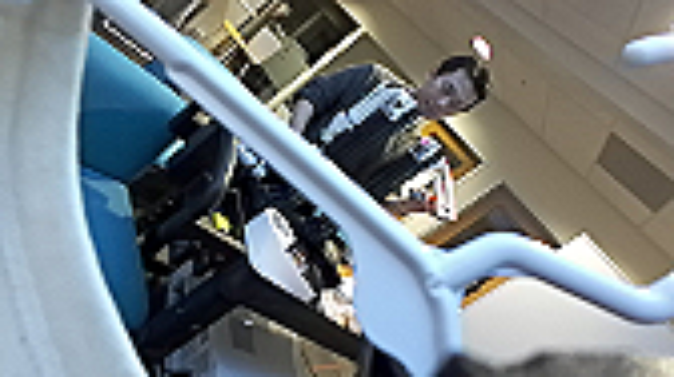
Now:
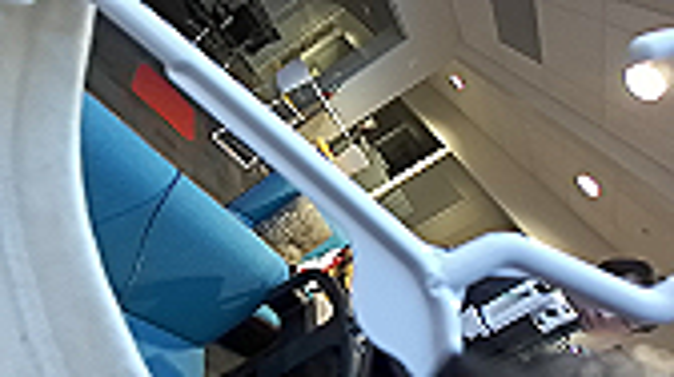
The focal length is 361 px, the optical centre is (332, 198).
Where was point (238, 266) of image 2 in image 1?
[151, 115]
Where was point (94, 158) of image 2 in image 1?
out of view
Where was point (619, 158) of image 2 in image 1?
[507, 18]
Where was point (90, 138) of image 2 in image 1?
out of view
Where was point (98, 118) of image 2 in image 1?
out of view
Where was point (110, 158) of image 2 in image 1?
out of view
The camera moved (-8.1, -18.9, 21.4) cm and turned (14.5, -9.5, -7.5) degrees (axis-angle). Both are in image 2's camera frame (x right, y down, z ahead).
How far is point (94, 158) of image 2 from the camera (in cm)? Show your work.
Match in image 1: out of view, so can't triangulate
Depth ≈ 68.4 cm
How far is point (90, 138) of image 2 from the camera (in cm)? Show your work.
Match in image 1: out of view, so can't triangulate
Depth ≈ 67.2 cm
